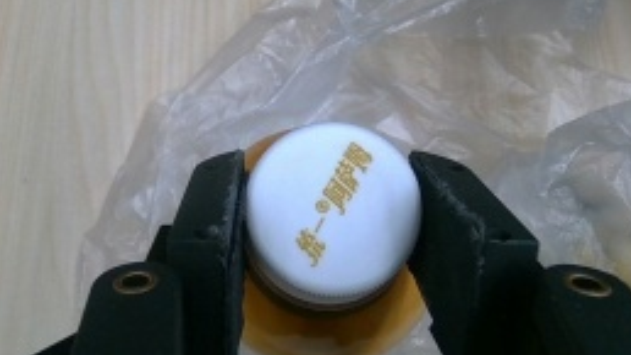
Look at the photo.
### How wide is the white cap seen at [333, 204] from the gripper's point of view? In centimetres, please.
2.9

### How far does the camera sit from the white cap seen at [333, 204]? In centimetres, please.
9.0

